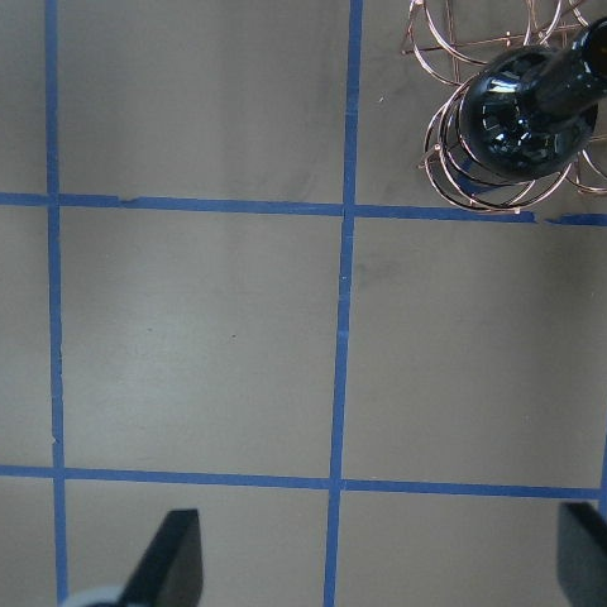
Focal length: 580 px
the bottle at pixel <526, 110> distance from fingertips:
221 mm.
